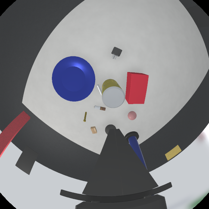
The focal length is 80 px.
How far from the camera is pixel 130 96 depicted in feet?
0.99

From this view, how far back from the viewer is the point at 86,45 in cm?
26.2

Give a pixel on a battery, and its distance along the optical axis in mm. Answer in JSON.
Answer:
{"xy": [99, 107], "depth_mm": 370}

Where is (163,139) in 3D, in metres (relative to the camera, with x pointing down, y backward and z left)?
(0.830, -1.546, -1.383)

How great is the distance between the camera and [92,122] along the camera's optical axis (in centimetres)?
42.3

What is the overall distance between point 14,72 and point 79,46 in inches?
61.14

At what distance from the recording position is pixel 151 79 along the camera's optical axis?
1.068 ft

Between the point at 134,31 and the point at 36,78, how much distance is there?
482mm

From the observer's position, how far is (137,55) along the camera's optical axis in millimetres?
281

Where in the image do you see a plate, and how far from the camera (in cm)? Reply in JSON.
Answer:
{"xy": [73, 79], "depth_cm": 31.7}

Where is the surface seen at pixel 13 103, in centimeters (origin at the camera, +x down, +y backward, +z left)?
(-1.9, -103.3, 190.5)

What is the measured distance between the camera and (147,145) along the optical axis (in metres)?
1.58

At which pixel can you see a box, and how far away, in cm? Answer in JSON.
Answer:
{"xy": [136, 88], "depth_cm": 28.6}

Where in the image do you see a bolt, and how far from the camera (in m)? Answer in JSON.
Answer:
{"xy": [85, 116], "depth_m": 0.396}

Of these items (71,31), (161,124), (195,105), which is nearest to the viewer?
(71,31)

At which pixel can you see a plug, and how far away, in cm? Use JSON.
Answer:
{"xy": [116, 52], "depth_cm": 25.5}

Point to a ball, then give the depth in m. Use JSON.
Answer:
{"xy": [132, 115], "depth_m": 0.363}

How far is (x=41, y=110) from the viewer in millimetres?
386

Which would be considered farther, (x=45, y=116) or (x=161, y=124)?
(x=161, y=124)

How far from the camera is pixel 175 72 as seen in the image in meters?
0.30

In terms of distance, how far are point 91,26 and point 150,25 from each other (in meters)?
0.25

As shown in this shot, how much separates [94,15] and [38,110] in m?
0.54

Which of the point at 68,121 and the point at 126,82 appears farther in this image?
the point at 68,121
